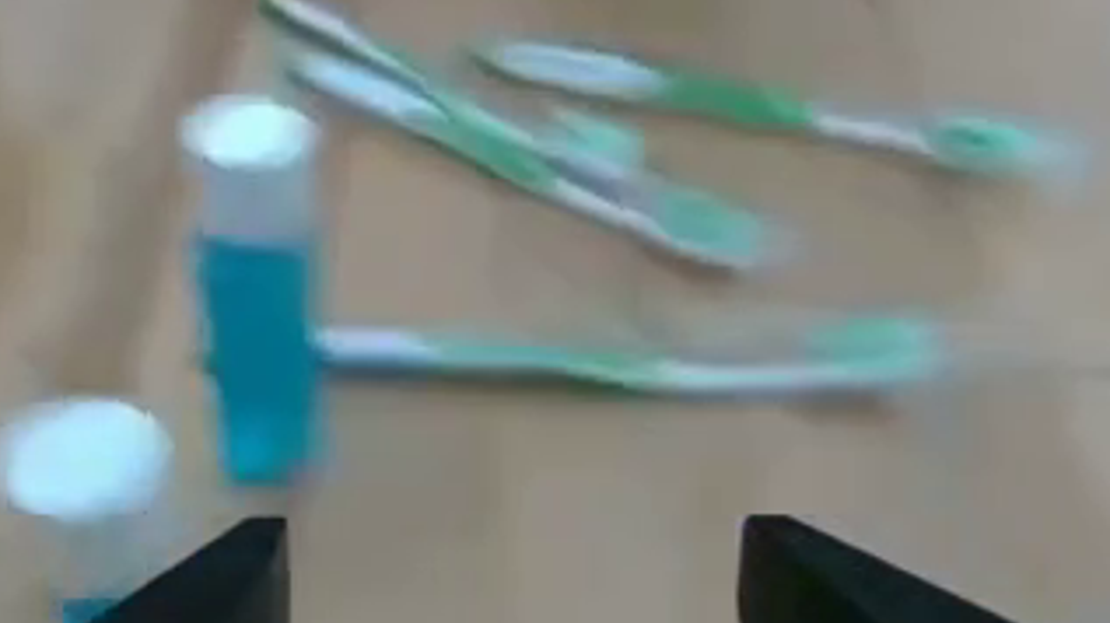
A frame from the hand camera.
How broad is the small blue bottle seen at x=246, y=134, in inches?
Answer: Maybe 0.9 in.
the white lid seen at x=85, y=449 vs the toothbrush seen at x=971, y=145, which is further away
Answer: The farther one is the toothbrush.
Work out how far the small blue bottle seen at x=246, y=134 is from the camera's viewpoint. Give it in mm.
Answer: Somewhere near 216 mm.
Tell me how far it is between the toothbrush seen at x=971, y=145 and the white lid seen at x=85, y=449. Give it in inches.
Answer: That's roughly 11.6 in.
